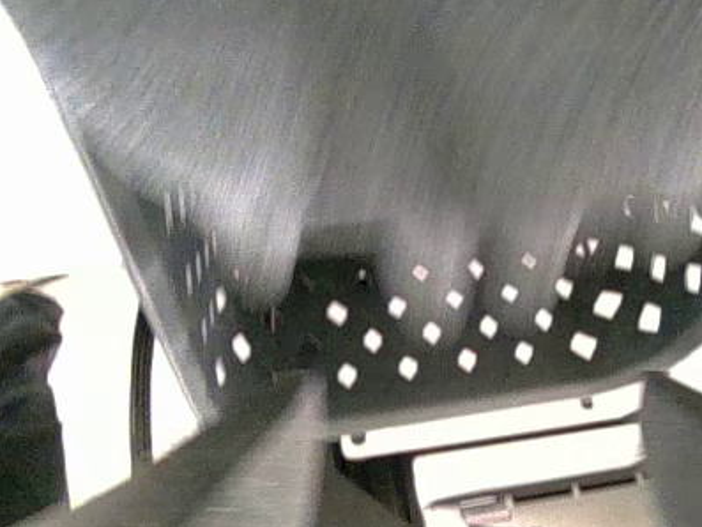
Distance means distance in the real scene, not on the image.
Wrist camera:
Q1. Tell me the distance between point (x=287, y=405) and point (x=610, y=374).
A1. Around 15cm

Q2. Estimate the distance from the camera to point (x=276, y=409).
A2. Around 9cm

Q3. From this vantage point, how far off is point (x=610, y=374)?
A3. Around 21cm

Q4. Is point (x=701, y=328) at a shallower depth than point (x=18, y=179)? True or false?
A4. False

Q5. Out of point (x=287, y=405) and point (x=655, y=336), which one is the farther away?
A5. Point (x=655, y=336)

Q6. How far do you reckon point (x=276, y=409) is from point (x=18, y=179)?
A6. Around 10cm

